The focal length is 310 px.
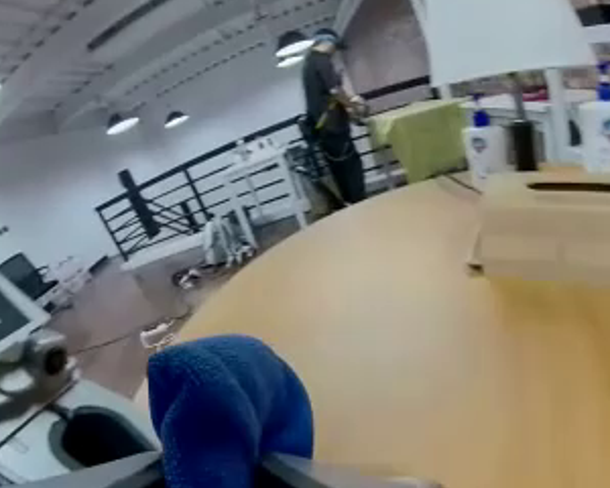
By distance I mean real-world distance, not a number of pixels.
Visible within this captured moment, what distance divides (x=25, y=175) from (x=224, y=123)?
3.245 metres

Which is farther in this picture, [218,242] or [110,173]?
[110,173]

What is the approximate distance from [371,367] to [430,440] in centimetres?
8.9

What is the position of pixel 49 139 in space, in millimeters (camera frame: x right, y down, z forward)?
(-4022, -1957, 3963)

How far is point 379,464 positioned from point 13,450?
221mm

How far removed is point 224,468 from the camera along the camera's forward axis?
0.219 ft

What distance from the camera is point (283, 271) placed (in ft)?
1.662

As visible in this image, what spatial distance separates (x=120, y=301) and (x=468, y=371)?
10.529ft

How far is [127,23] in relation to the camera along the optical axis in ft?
9.359

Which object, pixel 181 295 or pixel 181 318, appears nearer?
pixel 181 318

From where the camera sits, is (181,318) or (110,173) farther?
(110,173)

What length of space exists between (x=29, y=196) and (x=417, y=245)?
5149 millimetres

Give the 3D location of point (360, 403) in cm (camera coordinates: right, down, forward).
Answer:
(5.1, 12.9, 23.7)

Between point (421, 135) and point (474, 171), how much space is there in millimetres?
1781

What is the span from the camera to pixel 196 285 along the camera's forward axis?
246.5cm

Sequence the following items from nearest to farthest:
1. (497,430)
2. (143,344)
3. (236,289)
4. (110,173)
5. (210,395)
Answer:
(210,395)
(497,430)
(236,289)
(143,344)
(110,173)

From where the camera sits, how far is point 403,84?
310.0 cm

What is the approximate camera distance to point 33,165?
11.812 ft

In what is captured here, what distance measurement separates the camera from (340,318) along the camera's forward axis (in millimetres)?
353

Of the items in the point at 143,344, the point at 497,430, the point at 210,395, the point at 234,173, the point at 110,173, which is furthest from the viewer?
the point at 110,173

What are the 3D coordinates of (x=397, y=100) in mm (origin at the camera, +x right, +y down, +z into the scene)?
(979, -1471, 3194)

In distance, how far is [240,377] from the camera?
0.284ft

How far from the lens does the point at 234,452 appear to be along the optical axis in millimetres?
71
